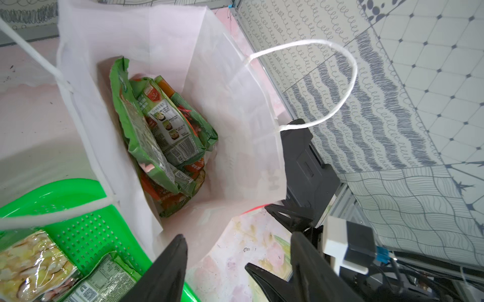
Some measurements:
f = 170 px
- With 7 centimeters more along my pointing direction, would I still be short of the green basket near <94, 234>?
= Yes.
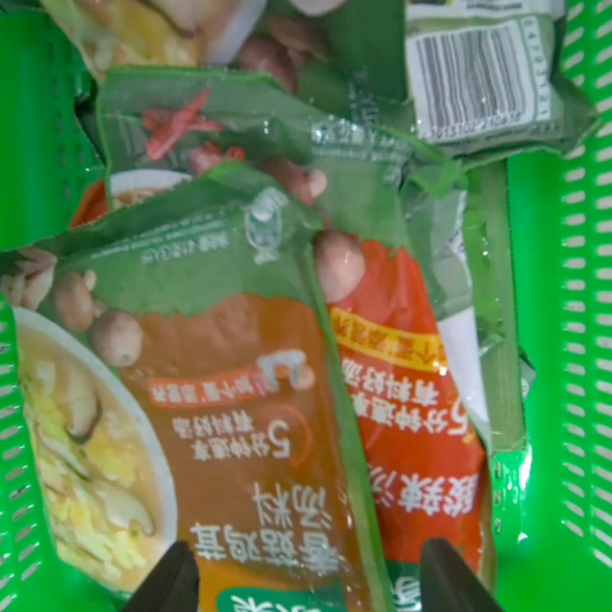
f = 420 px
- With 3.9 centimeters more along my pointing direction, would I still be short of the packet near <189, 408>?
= No.
